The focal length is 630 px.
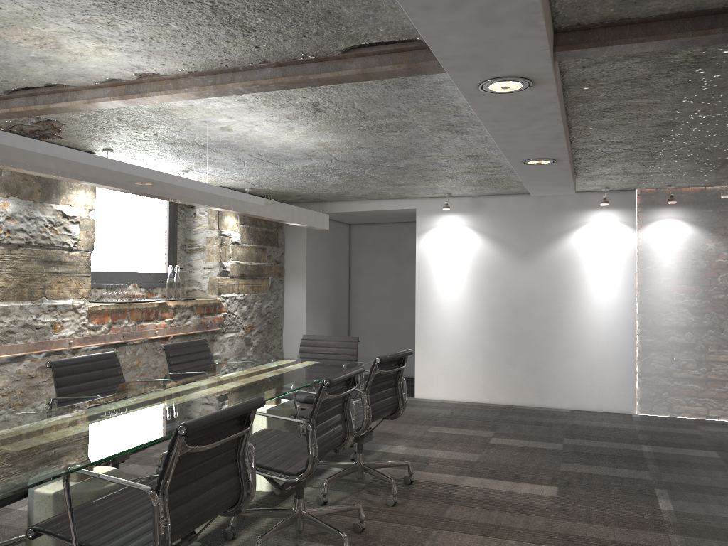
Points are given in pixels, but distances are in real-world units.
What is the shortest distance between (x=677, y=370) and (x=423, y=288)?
375 cm

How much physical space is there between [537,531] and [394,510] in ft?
2.49

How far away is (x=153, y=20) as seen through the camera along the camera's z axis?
2.17 m

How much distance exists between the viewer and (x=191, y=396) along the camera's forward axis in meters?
2.95

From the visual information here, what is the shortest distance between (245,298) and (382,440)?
2.30 m

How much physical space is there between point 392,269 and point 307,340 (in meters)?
3.62

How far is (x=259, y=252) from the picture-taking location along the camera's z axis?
6748mm

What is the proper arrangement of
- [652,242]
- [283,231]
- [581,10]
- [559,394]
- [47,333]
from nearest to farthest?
[581,10]
[47,333]
[652,242]
[559,394]
[283,231]

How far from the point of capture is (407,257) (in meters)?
8.23

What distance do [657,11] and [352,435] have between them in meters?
2.25

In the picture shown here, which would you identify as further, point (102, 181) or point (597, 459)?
point (597, 459)

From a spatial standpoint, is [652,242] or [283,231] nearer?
[652,242]

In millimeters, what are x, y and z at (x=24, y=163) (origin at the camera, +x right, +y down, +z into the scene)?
(-1158, -372, 2151)

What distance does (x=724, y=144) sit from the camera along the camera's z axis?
6.67 feet

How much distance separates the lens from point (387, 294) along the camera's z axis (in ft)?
27.3

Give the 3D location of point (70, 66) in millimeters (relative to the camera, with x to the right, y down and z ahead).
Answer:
(-1235, -870, 2655)

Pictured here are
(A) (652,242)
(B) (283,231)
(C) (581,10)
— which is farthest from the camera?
(B) (283,231)

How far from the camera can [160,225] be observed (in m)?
5.81

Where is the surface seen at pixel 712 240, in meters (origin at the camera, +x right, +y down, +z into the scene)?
(1.23, -0.11, 2.23)

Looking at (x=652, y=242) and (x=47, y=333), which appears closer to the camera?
(x=47, y=333)

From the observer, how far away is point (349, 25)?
2.20 meters

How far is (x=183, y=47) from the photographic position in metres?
2.43

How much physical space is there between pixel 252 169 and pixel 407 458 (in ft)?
8.38
